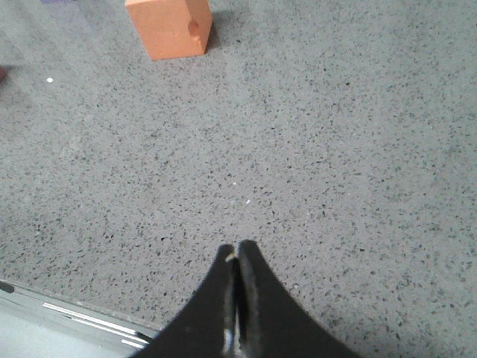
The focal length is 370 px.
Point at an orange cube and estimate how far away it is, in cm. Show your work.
Position in the image: (173, 27)
Endpoints: (137, 29), (209, 29)
Apparent size = 209 - 137 = 72 px
Physical size ≈ 7.3 cm
Depth = focal length * physical size / apparent size = 370 * 7.3 / 72 = 37.5 cm
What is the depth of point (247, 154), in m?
0.285
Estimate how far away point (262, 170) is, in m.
0.272
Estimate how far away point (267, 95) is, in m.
0.319
